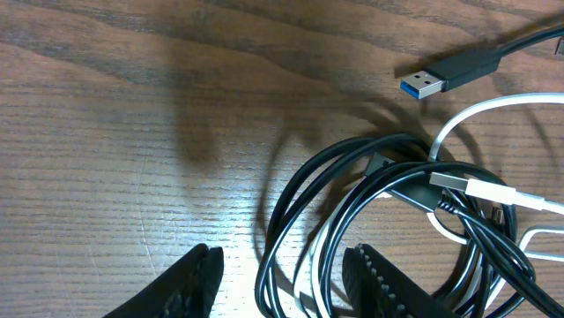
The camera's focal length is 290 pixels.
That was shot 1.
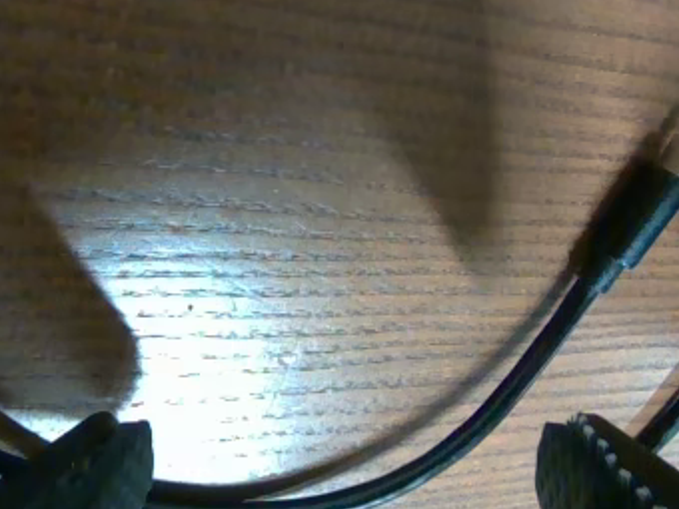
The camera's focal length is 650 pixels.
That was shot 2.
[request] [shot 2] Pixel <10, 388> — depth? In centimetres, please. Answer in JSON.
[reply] {"estimate_cm": 9.6}
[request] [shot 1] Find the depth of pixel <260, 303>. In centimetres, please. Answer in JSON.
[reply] {"estimate_cm": 12.6}
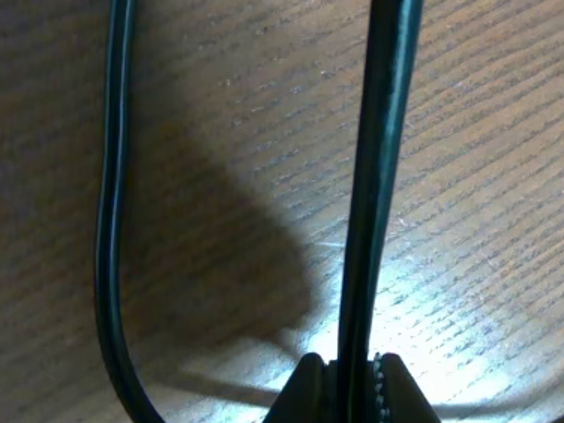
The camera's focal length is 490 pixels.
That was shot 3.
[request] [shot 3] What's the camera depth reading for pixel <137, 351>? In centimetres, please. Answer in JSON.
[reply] {"estimate_cm": 10.9}
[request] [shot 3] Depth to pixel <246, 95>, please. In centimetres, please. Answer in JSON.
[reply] {"estimate_cm": 10.6}
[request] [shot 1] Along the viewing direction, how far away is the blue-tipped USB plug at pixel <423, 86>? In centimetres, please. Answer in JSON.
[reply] {"estimate_cm": 11.7}
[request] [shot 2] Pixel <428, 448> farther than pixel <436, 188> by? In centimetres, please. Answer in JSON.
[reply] {"estimate_cm": 2.7}
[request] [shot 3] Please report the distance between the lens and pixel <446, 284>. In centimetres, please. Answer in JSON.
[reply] {"estimate_cm": 12.0}
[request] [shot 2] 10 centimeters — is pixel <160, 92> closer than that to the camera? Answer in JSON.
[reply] {"estimate": true}
